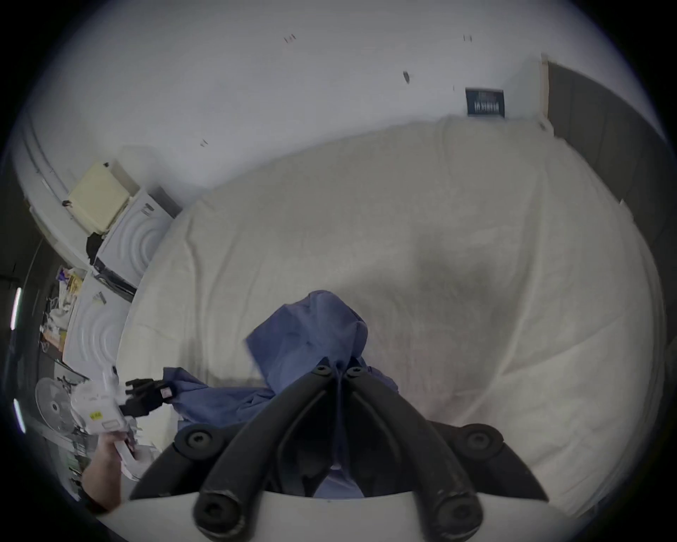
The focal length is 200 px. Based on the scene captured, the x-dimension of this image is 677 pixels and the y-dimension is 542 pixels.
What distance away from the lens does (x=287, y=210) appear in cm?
50.9

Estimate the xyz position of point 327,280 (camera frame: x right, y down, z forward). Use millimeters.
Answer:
(-19, 16, 344)

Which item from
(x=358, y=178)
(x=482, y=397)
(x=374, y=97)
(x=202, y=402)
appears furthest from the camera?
(x=374, y=97)

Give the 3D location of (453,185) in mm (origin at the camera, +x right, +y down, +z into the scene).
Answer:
(248, -186, 361)

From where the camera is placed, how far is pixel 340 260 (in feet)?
1.173

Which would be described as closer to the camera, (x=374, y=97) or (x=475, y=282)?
(x=475, y=282)

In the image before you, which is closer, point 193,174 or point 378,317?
point 378,317

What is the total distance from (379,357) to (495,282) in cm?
20.3

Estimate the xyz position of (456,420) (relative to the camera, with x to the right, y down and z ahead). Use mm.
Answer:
(144, 181, 171)

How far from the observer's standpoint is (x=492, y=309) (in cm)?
22.0

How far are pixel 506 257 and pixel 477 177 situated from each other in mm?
223

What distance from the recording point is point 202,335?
1.235 feet

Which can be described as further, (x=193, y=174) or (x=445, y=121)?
(x=193, y=174)

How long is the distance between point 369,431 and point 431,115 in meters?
0.922

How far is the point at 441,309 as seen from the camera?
0.825 ft

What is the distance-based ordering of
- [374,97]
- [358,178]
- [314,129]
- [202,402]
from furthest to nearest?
[314,129], [374,97], [358,178], [202,402]

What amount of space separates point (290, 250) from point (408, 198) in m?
0.271

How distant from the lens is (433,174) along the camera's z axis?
40.0 cm

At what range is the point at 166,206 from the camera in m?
1.093

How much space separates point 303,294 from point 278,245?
0.154 meters

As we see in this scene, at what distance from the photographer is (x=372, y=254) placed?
34.0 cm

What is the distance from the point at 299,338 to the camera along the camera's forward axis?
0.539 ft

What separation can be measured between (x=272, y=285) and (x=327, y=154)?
1.728 ft
